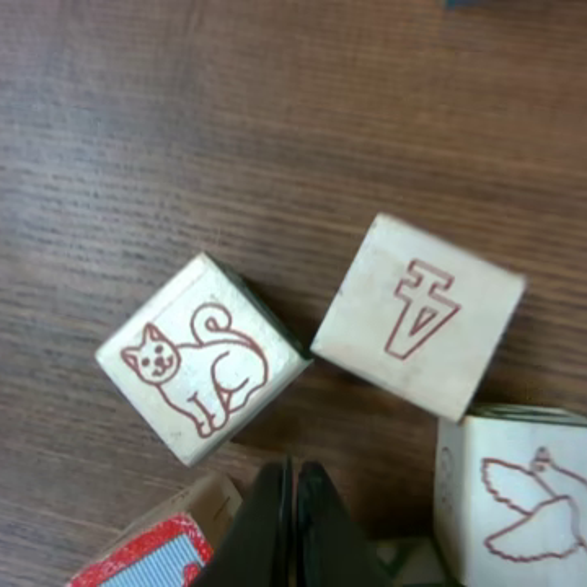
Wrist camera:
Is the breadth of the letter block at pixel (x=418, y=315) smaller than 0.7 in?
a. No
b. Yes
a. No
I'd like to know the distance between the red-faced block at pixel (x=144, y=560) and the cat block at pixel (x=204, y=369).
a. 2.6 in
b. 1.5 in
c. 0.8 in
b. 1.5 in
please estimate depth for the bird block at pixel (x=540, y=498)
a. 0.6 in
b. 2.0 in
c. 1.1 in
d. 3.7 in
d. 3.7 in
